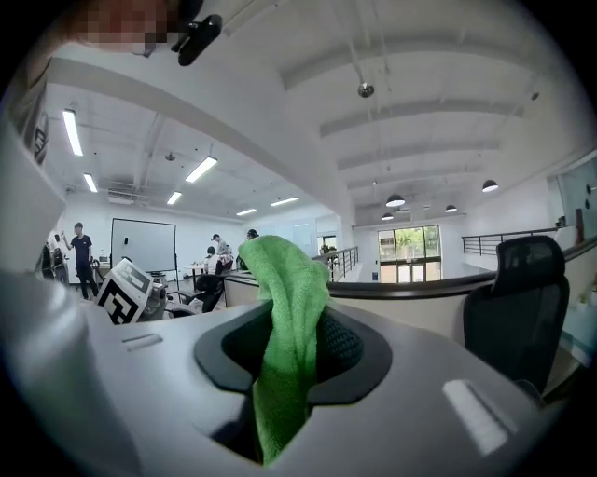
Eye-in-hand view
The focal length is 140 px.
please estimate depth for the point at (383, 132)
Roughly is fine. 2.6 metres.
Compute the depth of the point at (219, 183) in camera coordinates. Roughly is fine. 4.4 metres.
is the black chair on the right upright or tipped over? it's standing upright.
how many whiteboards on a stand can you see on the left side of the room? just one
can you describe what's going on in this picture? it's a wide fisheye view of a bright, white-walled office with a few people in the background on the left. there are black office chairs, ceiling lights and a railing around the space. up close, the gripper is over a pale surface with fabric in its jaws.
